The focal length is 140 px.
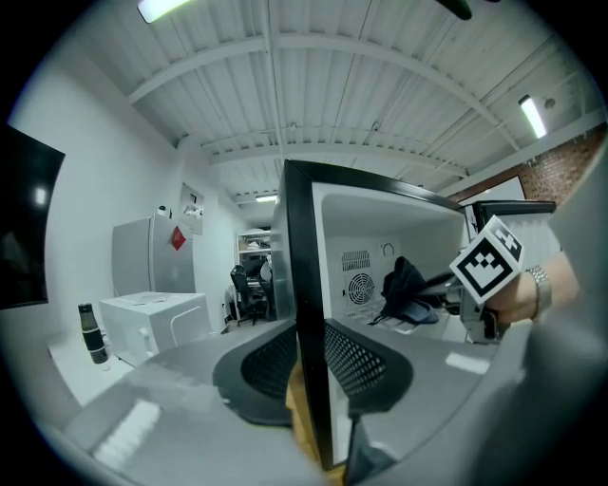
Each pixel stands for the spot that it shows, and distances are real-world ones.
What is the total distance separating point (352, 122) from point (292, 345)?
240.5 cm

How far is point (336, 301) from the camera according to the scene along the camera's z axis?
333 millimetres

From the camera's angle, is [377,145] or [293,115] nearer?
[293,115]

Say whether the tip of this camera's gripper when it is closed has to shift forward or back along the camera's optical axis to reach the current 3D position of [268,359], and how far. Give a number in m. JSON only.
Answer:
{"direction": "back", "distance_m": 0.040}

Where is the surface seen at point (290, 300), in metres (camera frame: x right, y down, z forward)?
(-0.017, 0.046, 0.119)

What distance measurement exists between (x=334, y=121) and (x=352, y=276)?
215.9cm

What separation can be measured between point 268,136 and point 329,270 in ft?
7.518

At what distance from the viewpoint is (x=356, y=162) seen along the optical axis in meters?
2.483

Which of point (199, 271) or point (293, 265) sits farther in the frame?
point (199, 271)

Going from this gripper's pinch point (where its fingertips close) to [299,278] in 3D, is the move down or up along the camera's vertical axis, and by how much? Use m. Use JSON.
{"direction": "up", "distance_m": 0.028}

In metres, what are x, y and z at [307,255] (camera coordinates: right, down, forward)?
(-0.002, 0.007, 0.119)

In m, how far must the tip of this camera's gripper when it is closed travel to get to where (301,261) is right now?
0.044

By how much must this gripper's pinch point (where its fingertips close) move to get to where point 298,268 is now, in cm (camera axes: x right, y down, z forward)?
(-1.7, -3.6, 0.7)

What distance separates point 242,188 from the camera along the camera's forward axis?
3148 mm

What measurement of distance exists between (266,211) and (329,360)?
4.095 meters

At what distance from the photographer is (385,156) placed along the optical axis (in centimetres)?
205.7

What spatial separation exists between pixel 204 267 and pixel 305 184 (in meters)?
2.385

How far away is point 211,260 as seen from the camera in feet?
6.807

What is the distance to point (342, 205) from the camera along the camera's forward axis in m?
0.150

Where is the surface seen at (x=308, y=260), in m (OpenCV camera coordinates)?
(-0.001, 0.011, 0.119)

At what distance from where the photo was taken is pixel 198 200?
65.99 inches

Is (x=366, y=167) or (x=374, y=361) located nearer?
(x=374, y=361)

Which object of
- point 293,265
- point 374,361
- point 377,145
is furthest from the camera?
point 377,145

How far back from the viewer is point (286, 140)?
6.205 feet

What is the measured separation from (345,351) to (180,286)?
193.3cm

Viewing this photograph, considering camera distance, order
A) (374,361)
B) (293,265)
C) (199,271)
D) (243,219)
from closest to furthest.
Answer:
(374,361)
(293,265)
(199,271)
(243,219)

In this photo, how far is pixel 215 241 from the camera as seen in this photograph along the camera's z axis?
219.8cm
